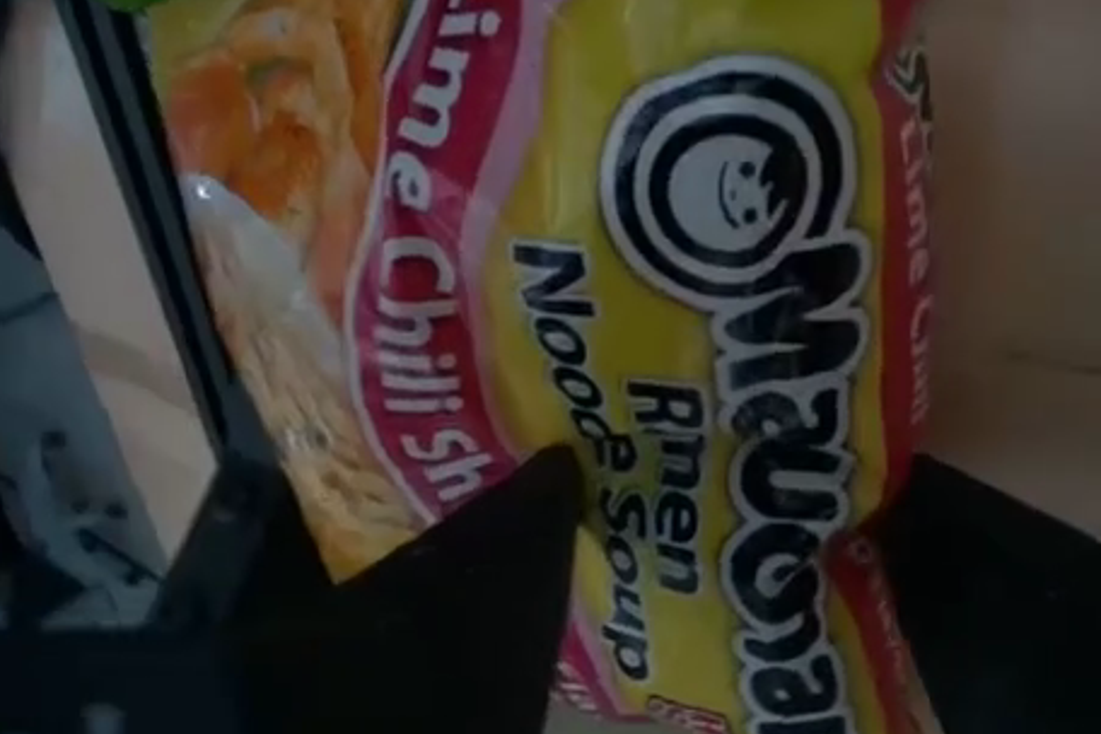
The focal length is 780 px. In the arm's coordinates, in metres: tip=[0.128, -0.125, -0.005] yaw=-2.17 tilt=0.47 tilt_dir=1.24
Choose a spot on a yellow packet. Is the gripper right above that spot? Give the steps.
Yellow packet: at (708, 269)
Going straight down, the gripper lands at: (737, 485)
Gap right in the picture ≈ 0.001 m
Gap up in the picture ≈ 0.037 m
Picture right, in the arm's axes = (cos(yaw), sin(yaw)) = (cos(-2.17), sin(-2.17)) = (-0.564, -0.826)
Picture up, in the arm's axes = (-sin(yaw), cos(yaw)) = (0.826, -0.564)
Move = gap right × picture right + gap up × picture up = 0.001 × (-0.564, -0.826) + 0.037 × (0.826, -0.564) = (0.030, -0.022) m
New position = tip + move = (0.128, -0.125) + (0.030, -0.022) = (0.158, -0.147) m
Length of the move = √(0.030² + (-0.022)²) = 0.037 m
Lined up (within 0.02 m)? 0.037 ≥ 0.02, so no
